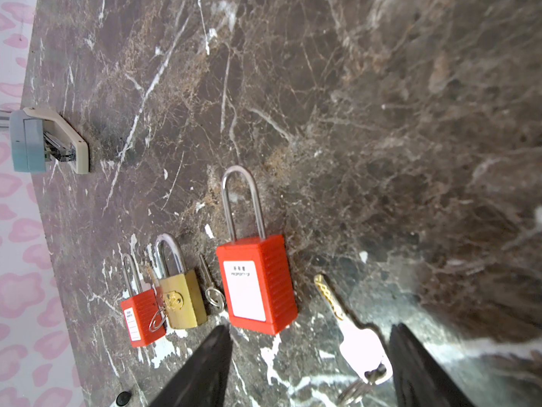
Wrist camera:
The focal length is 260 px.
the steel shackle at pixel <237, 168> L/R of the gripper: left
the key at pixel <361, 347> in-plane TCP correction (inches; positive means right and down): +1.1, +1.2
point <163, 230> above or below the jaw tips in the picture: above
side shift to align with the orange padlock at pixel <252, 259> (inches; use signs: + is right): -1.1
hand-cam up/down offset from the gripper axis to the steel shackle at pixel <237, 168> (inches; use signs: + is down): -1.3
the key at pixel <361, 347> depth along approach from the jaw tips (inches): 0.7
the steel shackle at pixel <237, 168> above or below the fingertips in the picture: above
